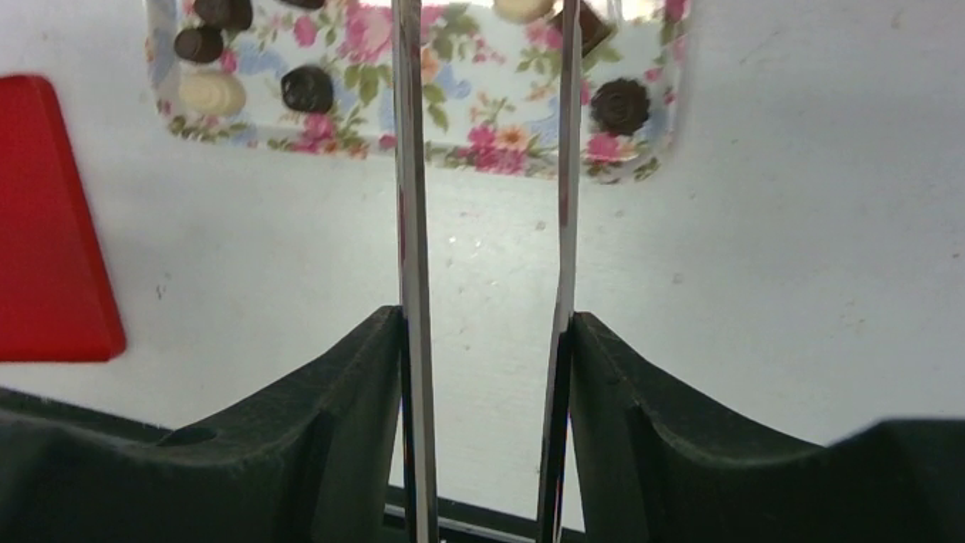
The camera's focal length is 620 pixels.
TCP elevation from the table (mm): 193
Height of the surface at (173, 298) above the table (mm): 0
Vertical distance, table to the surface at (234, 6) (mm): 16
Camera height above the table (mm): 327
